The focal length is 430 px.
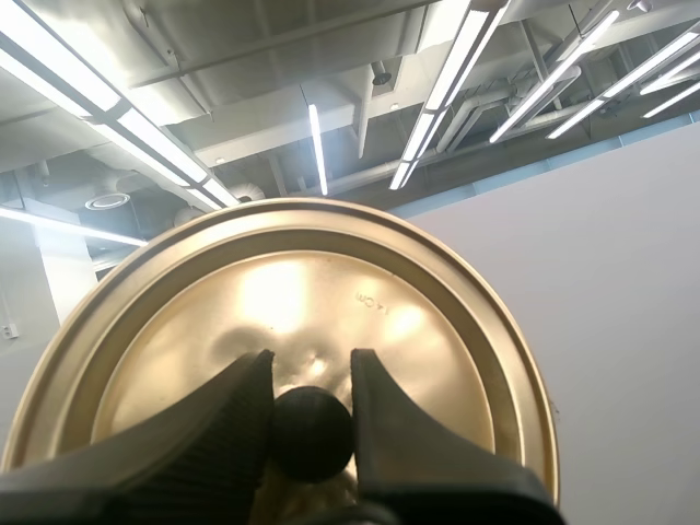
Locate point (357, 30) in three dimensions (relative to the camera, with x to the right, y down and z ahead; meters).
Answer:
(-0.004, -1.195, 2.183)

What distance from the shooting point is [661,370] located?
530 mm

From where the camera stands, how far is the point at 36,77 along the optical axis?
1554 millimetres

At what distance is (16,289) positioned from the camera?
3.658 metres

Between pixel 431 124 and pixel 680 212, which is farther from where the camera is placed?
pixel 431 124

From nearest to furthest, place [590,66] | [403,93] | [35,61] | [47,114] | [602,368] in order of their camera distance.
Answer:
1. [602,368]
2. [35,61]
3. [47,114]
4. [403,93]
5. [590,66]

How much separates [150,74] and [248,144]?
89.17 inches

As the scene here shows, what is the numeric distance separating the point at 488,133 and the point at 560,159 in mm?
997

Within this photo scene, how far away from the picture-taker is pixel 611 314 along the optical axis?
533mm

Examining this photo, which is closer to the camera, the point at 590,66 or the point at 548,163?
the point at 590,66

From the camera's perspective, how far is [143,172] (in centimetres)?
328.3

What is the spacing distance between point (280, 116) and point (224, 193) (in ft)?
2.973

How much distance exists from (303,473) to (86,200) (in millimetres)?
4100

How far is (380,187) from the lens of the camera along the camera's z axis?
544.2cm

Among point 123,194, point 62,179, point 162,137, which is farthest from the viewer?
point 123,194

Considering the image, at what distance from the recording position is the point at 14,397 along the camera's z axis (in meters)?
0.494

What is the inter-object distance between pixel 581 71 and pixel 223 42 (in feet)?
14.922

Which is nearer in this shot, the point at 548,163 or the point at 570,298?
the point at 570,298

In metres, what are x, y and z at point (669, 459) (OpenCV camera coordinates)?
(0.388, 0.247, 0.523)

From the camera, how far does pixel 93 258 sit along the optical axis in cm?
449.8

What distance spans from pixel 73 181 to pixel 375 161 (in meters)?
3.048

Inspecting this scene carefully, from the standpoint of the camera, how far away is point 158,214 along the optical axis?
15.134 ft

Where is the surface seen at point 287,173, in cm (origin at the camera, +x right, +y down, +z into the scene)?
(-81.3, -101.2, 489.8)
